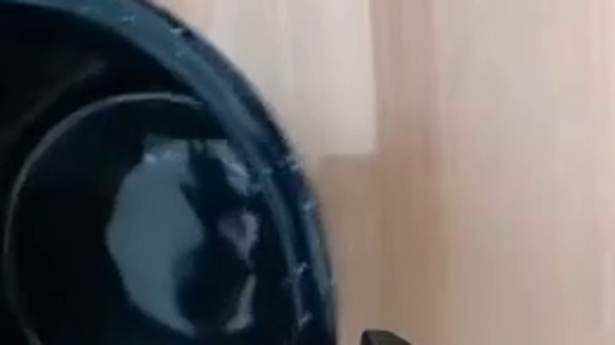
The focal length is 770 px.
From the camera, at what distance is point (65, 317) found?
17.7 cm

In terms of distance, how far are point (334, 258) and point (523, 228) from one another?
0.04 m

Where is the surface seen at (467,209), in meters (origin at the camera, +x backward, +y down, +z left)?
(-0.181, 0.009, -0.036)

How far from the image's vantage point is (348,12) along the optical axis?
184 mm

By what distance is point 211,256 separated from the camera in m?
0.18

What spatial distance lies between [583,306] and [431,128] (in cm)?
5.3

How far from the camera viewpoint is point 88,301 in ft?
0.59

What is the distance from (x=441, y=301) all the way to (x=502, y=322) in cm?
1.5

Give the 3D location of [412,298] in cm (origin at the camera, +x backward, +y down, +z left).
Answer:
(-18.2, 3.0, -2.4)

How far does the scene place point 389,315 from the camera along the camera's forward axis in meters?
0.18

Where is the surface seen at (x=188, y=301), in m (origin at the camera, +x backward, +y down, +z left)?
(-0.180, 0.031, 0.029)

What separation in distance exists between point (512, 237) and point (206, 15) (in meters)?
0.09

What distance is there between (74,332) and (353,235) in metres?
0.07

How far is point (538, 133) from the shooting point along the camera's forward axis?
0.589 ft

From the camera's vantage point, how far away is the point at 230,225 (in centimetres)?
17.8

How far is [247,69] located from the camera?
0.19m

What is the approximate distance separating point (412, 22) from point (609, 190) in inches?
2.30

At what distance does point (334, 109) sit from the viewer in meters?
0.18
